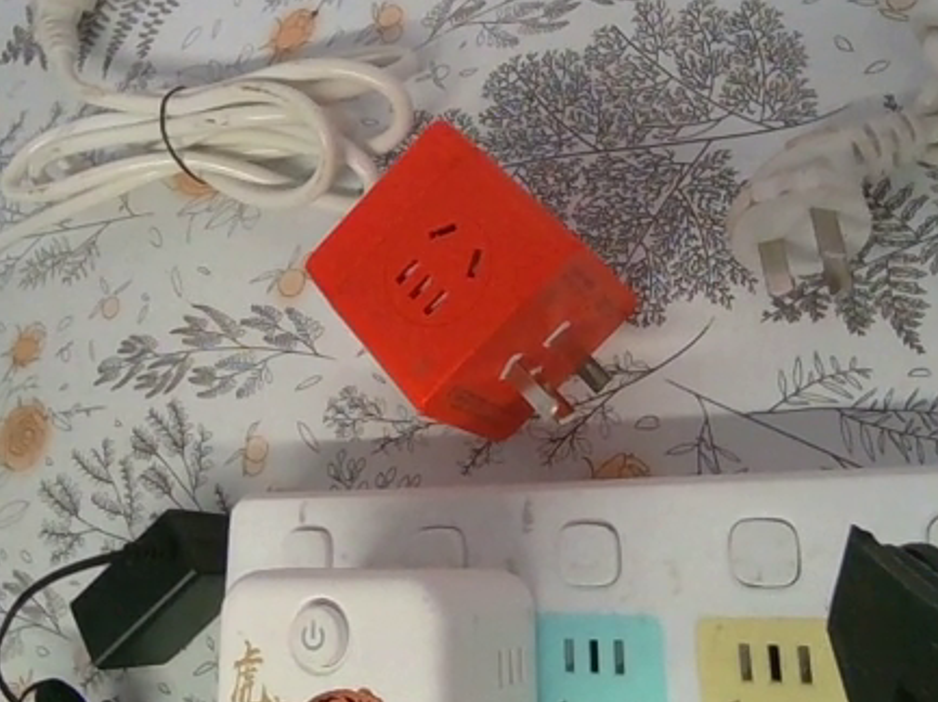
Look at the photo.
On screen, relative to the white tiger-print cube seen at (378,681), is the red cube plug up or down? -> up
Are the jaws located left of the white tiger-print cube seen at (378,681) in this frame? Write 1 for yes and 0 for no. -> 0
